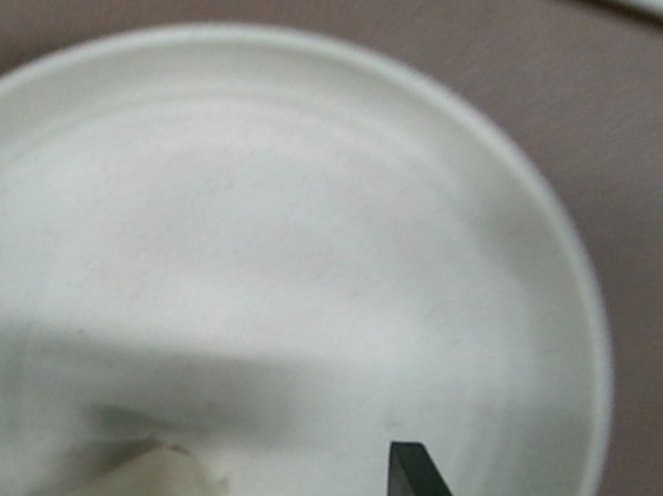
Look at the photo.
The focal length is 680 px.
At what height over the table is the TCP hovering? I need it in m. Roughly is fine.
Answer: 0.03 meters
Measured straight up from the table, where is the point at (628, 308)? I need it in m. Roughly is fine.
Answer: 0.00 meters
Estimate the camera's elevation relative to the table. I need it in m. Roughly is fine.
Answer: 0.17 meters
